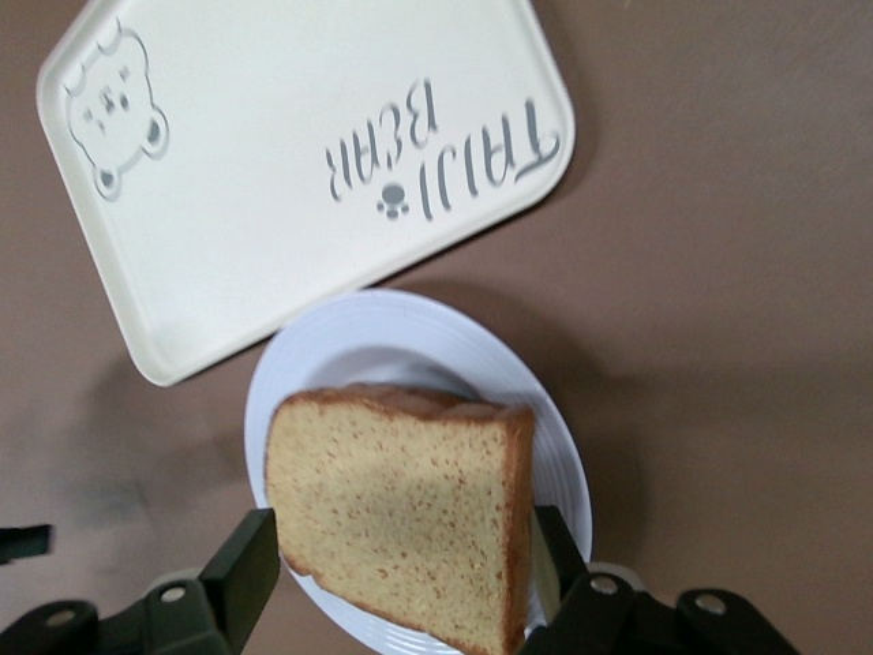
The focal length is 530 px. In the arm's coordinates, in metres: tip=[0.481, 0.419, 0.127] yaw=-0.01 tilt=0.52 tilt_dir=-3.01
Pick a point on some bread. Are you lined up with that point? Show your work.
Bread: at (401, 487)
Where the gripper would land: (486, 450)
Gap right in the picture ≈ -0.040 m
Gap up in the picture ≈ -0.025 m
Picture right, in the arm's axes = (cos(yaw), sin(yaw)) = (cos(-0.01), sin(-0.01)) = (1.000, -0.010)
Picture up, in the arm's axes = (-sin(yaw), cos(yaw)) = (0.010, 1.000)
Move = gap right · picture right + gap up · picture up = -0.040 · (1.000, -0.010) + (-0.025) · (0.010, 1.000) = (-0.040, -0.025) m
Goal = tip + move = (0.481, 0.419) + (-0.040, -0.025) = (0.441, 0.394) m
Distance to move = √((-0.040)² + (-0.025)²) = 0.047 m
Lined up (within 0.02 m)? 0.047 ≥ 0.02, so no
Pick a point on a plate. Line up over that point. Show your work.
Plate: at (374, 335)
Where the gripper would land: (486, 450)
Gap right in the picture ≈ -0.083 m
Gap up in the picture ≈ 0.034 m
Picture right, in the arm's axes = (cos(yaw), sin(yaw)) = (cos(-0.01), sin(-0.01)) = (1.000, -0.010)
Picture up, in the arm's axes = (-sin(yaw), cos(yaw)) = (0.010, 1.000)
Move = gap right · picture right + gap up · picture up = -0.083 · (1.000, -0.010) + 0.034 · (0.010, 1.000) = (-0.083, 0.035) m
Goal = tip + move = (0.481, 0.419) + (-0.083, 0.035) = (0.398, 0.454) m
Distance to move = √((-0.083)² + 0.035²) = 0.090 m
Lined up to begin with (within 0.02 m)? 0.090 ≥ 0.02, so no
